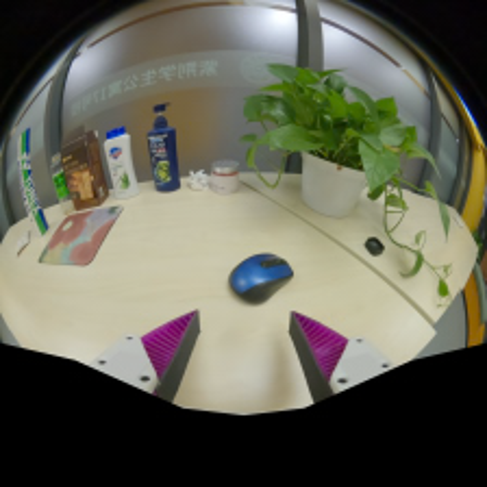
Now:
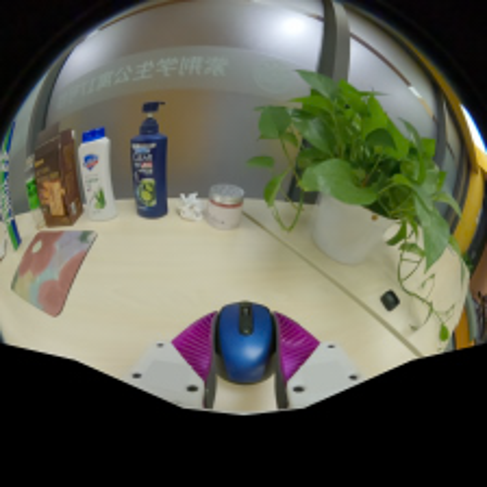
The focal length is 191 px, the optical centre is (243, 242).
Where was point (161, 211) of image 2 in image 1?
[175, 186]
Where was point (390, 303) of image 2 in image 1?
[374, 248]
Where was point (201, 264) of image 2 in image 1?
[205, 217]
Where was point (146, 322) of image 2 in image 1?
[162, 255]
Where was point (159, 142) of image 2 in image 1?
[170, 133]
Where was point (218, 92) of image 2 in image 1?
[213, 89]
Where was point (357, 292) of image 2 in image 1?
[339, 237]
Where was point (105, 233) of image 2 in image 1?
[130, 206]
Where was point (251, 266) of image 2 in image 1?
[244, 216]
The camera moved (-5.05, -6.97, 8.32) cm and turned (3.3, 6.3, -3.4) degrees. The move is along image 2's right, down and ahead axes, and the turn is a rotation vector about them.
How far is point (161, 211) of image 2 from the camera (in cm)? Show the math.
In image 1: (175, 186)
Lens distortion: too large to triangulate
Depth ~ 36.9 cm
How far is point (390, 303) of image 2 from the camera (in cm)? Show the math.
In image 1: (374, 248)
Lens distortion: too large to triangulate
Depth ~ 25.8 cm
